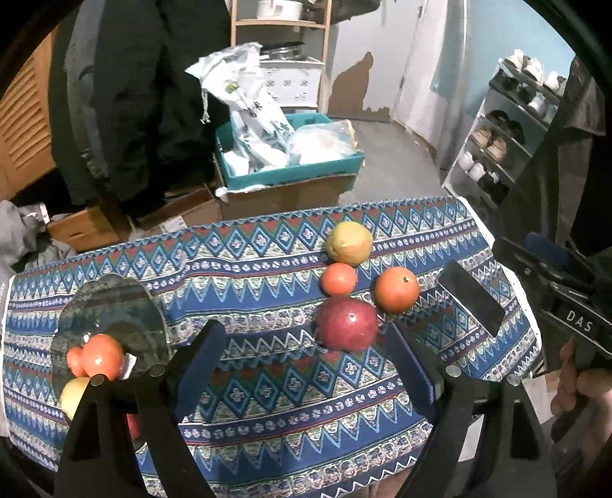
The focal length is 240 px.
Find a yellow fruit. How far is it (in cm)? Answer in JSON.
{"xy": [349, 241], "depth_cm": 30.3}
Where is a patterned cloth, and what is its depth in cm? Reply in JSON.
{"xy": [290, 417], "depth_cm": 21.9}
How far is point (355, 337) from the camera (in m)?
0.238
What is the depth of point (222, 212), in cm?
68.9
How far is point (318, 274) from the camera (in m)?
0.341
